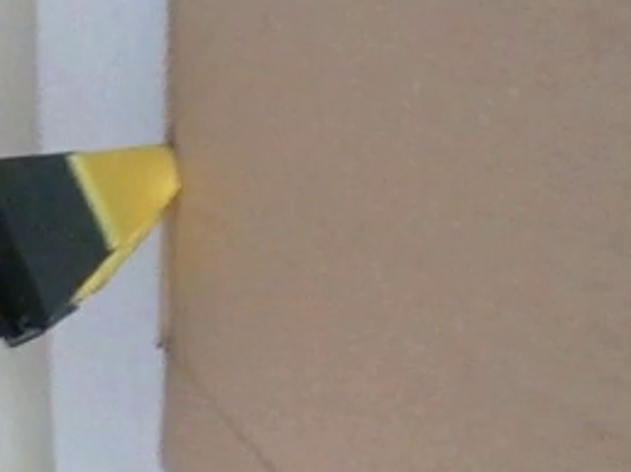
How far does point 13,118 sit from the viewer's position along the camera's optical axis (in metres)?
0.747

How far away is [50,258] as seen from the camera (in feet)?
1.074

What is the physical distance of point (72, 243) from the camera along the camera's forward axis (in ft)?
1.076

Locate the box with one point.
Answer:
(531, 277)

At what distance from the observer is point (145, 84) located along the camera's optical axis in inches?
19.94

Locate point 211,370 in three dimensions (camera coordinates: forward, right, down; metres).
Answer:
(0.317, -0.035, 0.045)

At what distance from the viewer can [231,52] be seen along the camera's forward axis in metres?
0.289

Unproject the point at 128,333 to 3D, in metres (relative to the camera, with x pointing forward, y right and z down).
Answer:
(0.555, -0.110, 0.057)

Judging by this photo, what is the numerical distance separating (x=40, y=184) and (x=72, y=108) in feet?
1.036

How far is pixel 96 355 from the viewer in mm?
615

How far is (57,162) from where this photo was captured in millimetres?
329

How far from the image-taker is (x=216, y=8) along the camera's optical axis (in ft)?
0.988

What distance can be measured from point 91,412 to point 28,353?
152 millimetres
